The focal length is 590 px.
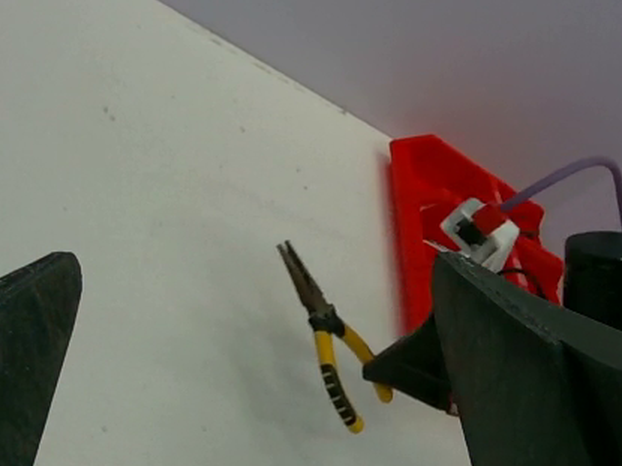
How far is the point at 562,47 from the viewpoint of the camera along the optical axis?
832 mm

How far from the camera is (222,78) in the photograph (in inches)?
29.30

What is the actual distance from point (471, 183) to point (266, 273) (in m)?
0.46

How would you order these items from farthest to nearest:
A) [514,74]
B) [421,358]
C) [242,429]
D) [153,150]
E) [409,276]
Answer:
[514,74] > [409,276] > [153,150] > [242,429] > [421,358]

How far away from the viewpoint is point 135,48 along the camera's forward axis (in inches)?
26.03

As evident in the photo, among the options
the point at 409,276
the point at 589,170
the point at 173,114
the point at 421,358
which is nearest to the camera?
the point at 421,358

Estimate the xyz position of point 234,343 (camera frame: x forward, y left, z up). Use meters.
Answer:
(0.550, 0.072, -0.103)

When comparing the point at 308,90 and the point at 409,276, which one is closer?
the point at 409,276

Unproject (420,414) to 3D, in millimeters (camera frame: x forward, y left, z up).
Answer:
(673, -121, -202)

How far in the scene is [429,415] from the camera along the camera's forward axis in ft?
2.23

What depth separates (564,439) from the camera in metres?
0.09

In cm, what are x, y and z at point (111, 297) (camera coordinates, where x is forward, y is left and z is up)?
(48.8, 16.8, -5.4)

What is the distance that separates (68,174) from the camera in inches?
20.39

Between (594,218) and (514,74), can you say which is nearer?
(514,74)

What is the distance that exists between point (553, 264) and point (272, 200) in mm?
502

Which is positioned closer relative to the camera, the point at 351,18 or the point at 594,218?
the point at 351,18

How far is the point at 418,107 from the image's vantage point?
911mm

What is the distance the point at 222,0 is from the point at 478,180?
18.99 inches

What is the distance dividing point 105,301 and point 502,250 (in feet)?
1.04

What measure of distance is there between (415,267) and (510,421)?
0.66 m

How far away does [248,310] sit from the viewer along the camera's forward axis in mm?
581

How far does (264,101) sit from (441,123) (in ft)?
1.04

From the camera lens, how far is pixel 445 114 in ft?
3.05
